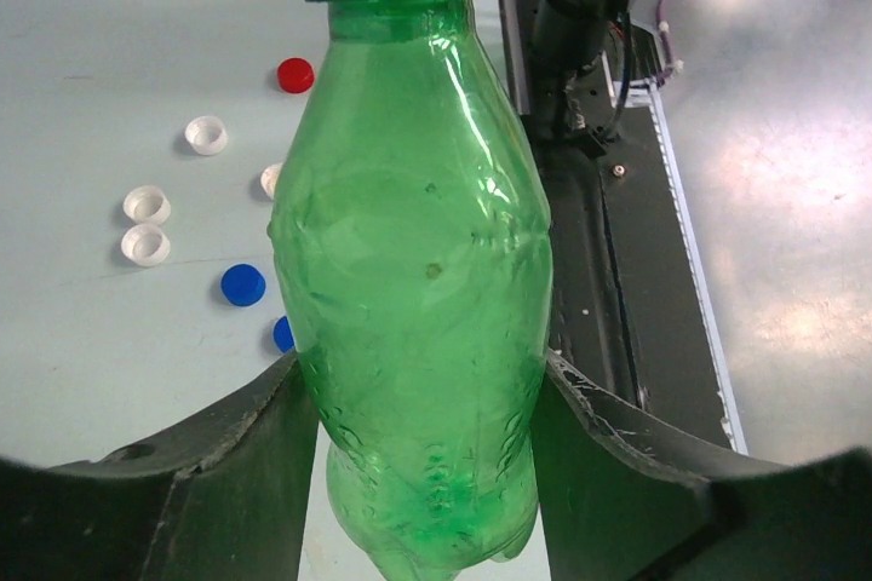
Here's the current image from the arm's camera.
If I tell you to grab whichever is farther left in the image, which do you take, the white bottle cap at pixel (x=144, y=245) or the green bottle at pixel (x=408, y=226)? the white bottle cap
Facing the same way as the lens, would the white bottle cap at pixel (x=144, y=245) be off to your right or left? left
Comparing closeness to the camera, which of these claims is accurate: the green bottle at pixel (x=408, y=226) is nearer or the white bottle cap at pixel (x=144, y=245) is nearer? the green bottle is nearer
